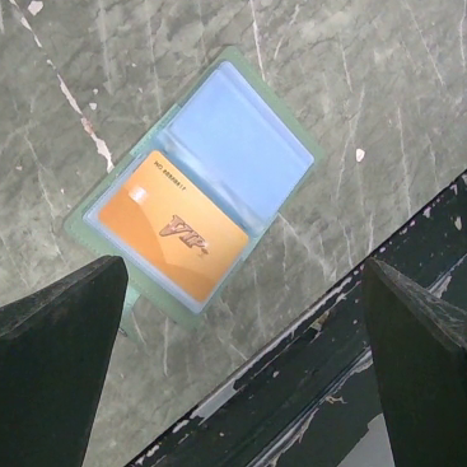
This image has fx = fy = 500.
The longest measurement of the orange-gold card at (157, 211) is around 8.5 centimeters.
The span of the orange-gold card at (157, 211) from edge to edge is 5.3 centimeters.
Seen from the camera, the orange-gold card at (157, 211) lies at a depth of 30.0 centimeters.
